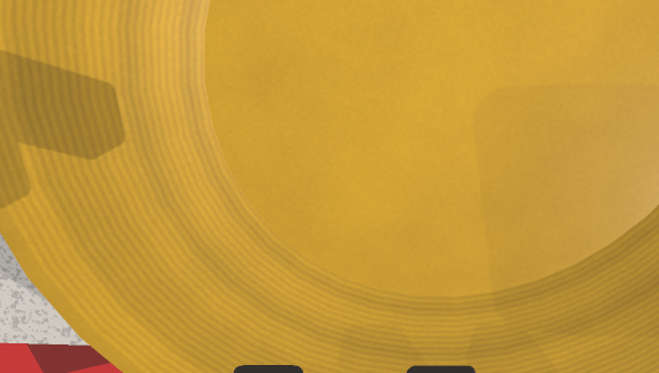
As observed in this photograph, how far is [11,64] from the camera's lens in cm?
10.7

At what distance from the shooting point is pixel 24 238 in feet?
0.39

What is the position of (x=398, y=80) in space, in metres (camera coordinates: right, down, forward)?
(0.013, -0.021, 0.128)

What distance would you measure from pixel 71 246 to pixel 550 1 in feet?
0.34

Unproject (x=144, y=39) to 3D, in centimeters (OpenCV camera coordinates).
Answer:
(-3.3, -2.6, 11.5)

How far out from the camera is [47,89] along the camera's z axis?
111 millimetres

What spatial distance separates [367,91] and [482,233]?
0.04 meters

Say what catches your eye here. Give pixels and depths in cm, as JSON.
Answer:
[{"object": "plate", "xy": [390, 162], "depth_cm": 13.6}]

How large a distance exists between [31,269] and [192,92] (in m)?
0.04

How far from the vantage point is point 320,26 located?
0.12 metres

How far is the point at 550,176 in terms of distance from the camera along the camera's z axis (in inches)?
5.57

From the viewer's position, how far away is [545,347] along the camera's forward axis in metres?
0.16

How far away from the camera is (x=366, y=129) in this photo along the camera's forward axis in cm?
13.2

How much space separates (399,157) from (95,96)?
0.06 metres

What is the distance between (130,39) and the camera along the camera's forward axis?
0.374 ft
